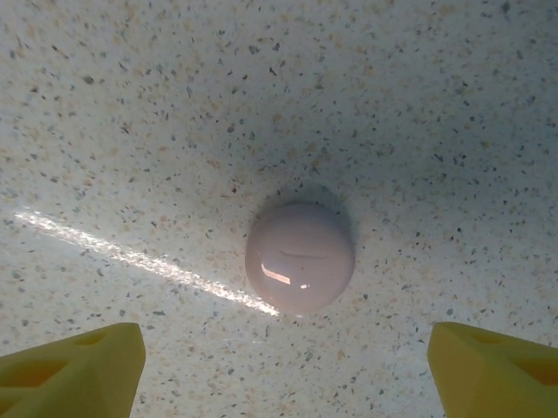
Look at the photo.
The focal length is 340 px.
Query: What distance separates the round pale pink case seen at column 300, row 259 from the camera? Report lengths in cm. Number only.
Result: 14.3
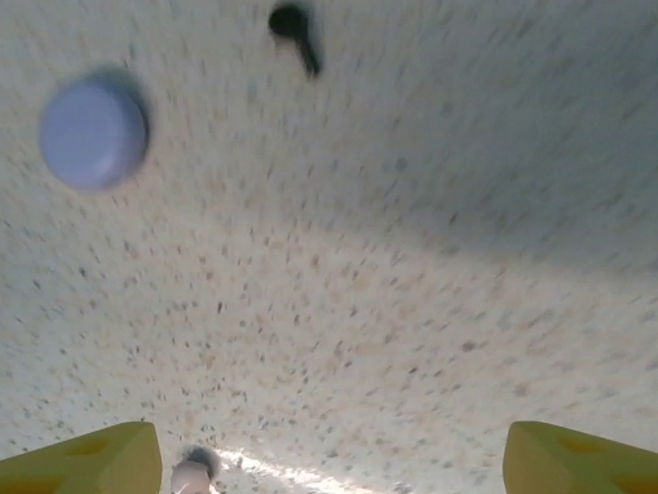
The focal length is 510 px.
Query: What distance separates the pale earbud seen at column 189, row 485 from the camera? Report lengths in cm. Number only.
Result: 20.9
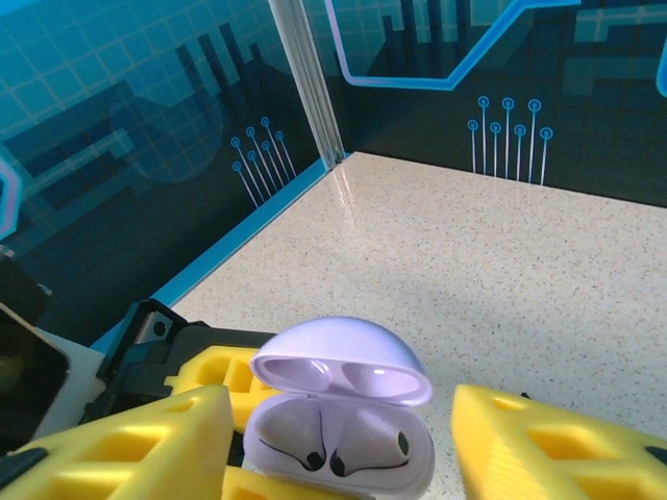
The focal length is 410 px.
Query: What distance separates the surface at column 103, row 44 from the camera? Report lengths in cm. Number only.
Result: 54.0
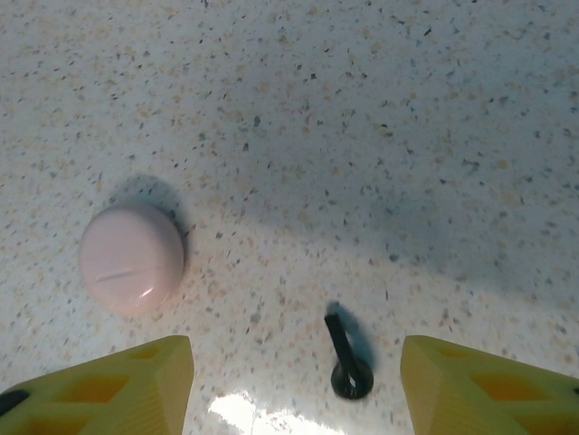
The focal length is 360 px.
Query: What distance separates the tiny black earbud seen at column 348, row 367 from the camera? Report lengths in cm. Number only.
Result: 13.0
